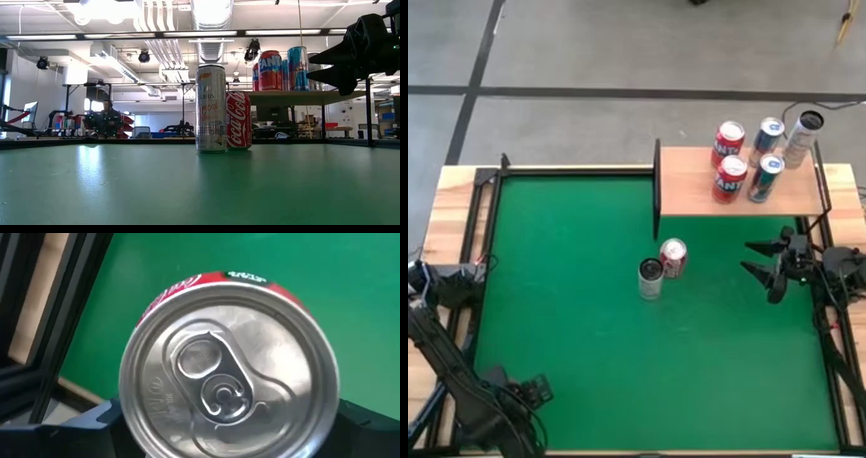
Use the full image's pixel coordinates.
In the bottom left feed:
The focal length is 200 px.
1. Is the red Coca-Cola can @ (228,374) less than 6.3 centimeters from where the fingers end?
Yes.
